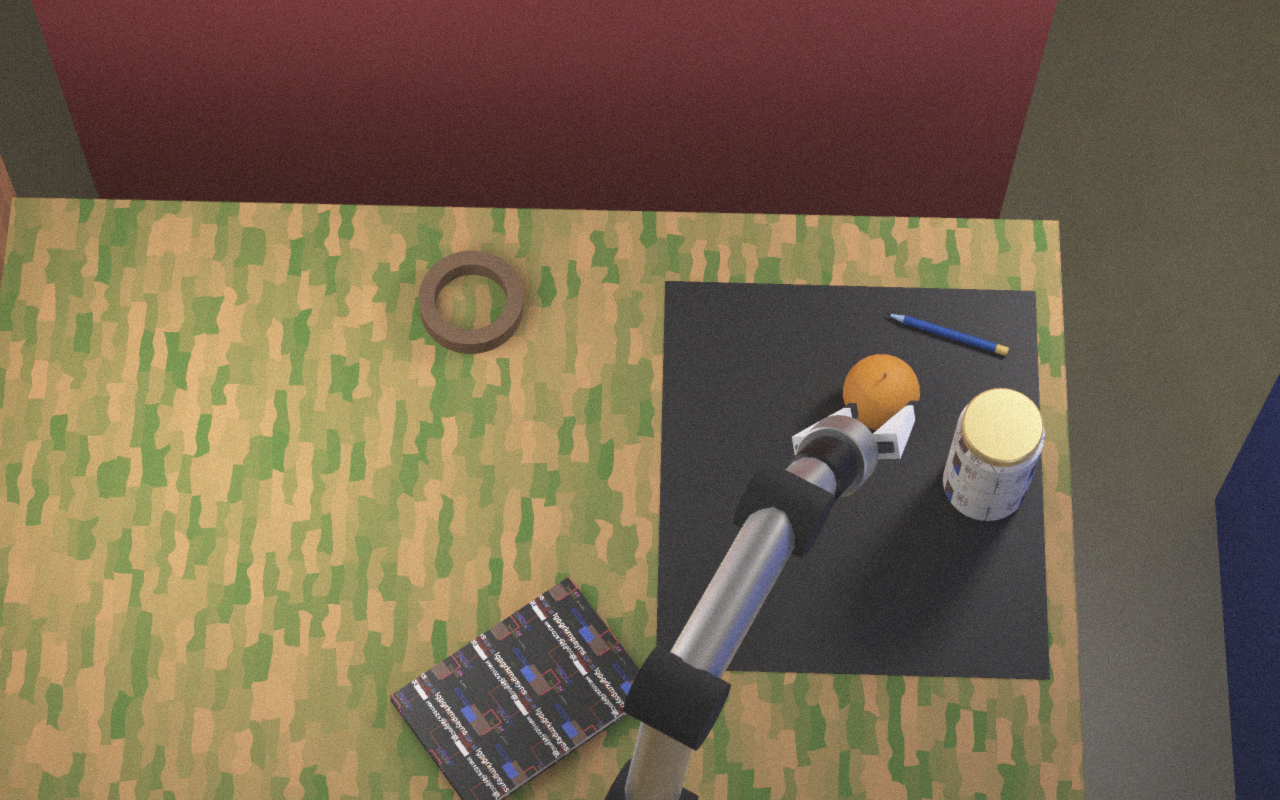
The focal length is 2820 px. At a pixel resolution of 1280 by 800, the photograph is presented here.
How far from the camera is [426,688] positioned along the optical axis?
9.072 ft

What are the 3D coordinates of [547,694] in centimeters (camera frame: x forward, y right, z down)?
(276.4, -9.1, 28.9)

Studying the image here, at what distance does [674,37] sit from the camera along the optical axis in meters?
3.209

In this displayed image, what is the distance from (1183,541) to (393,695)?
134.2 cm

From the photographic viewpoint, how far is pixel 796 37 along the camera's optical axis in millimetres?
3204

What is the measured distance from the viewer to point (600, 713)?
108.52 inches

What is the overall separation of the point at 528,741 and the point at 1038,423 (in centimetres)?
58.4

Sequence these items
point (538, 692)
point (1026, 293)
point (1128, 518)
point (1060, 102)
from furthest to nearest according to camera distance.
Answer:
point (1060, 102)
point (1128, 518)
point (1026, 293)
point (538, 692)

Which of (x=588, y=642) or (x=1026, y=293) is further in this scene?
(x=1026, y=293)

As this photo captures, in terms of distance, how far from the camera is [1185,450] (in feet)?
12.317

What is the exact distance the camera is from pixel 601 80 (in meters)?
3.298

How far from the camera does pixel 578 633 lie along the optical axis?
2790mm

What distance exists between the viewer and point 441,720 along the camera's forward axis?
9.028ft

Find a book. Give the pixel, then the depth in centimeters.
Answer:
(520, 695), 276.3 centimeters

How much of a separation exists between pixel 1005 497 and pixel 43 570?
964mm

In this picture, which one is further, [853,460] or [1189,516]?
[1189,516]

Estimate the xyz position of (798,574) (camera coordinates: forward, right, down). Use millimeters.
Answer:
(2834, 159, 175)

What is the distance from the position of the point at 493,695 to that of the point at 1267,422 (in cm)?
115.2
